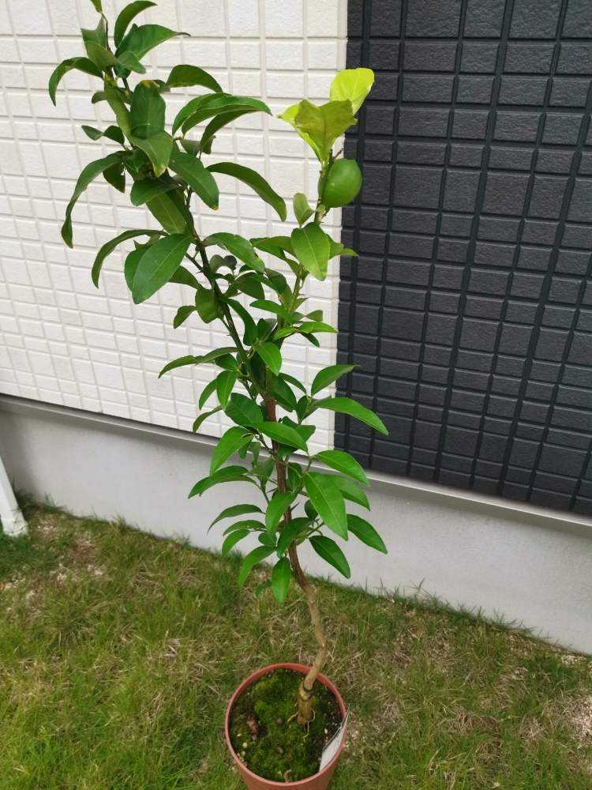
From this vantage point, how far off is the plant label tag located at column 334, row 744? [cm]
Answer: ~135.8 cm
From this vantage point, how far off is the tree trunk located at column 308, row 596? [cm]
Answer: ~135.2 cm
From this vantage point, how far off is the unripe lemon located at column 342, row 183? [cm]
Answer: ~98.1 cm
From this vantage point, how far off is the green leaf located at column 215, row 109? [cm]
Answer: ~97.0 cm
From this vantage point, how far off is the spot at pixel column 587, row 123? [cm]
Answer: ~125.6 cm
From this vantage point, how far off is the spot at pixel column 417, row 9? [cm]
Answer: ~125.7 cm
